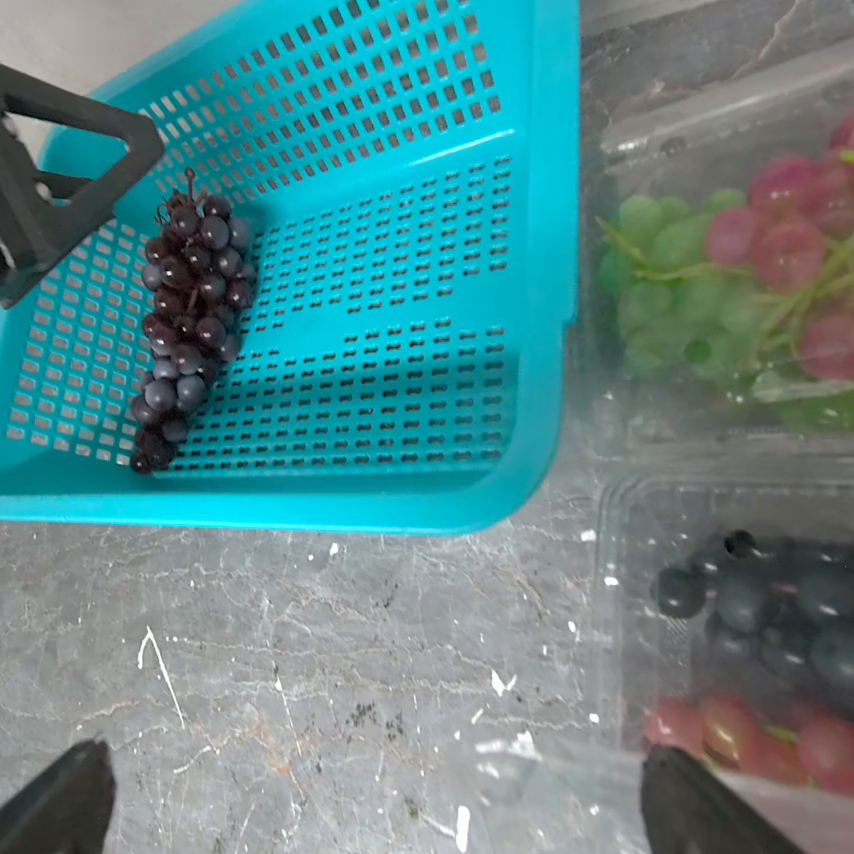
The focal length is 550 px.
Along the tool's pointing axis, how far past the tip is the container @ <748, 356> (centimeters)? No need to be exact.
Approx. 11 cm.
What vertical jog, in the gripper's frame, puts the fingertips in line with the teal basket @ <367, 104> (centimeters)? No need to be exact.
The up/down move of the end effector in its own frame that lines it up with the teal basket @ <367, 104> is 12 cm up.
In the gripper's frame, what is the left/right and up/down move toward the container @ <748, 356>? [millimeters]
Aligning the claw with the container @ <748, 356> in the gripper frame takes 117 mm right and 36 mm up.
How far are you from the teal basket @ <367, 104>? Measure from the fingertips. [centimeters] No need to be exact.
The fingertips are 33 cm from the teal basket @ <367, 104>.
